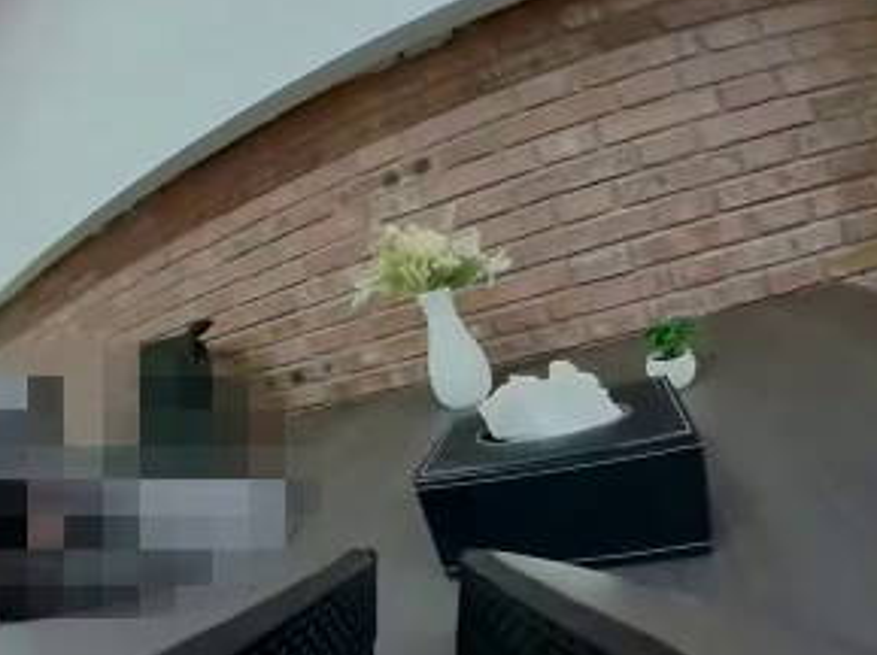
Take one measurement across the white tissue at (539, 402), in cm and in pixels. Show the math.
Actual span ≈ 9.6 cm
Edge pixels: (484, 417), (602, 387)
Span in the image = √((602 - 484)² + (417 - 387)²) = 122 px
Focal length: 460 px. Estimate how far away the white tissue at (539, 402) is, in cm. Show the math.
Distance = focal length × actual span / span in the image = 460 × 9.6 / 122 = 36.2 cm
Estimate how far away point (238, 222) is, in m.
1.058
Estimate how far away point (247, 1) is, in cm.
79.7
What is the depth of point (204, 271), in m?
1.116
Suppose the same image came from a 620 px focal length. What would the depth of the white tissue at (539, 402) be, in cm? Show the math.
Distance = focal length × actual span / span in the image = 620 × 9.6 / 122 = 48.8 cm
